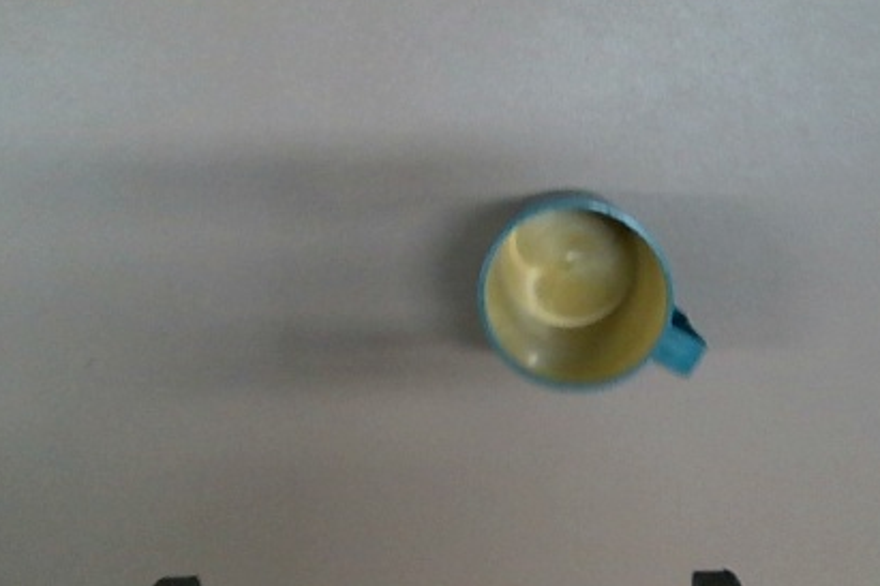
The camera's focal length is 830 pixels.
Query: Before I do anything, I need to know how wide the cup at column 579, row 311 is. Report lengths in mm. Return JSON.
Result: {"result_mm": 97}
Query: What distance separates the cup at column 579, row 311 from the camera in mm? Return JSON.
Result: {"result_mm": 450}
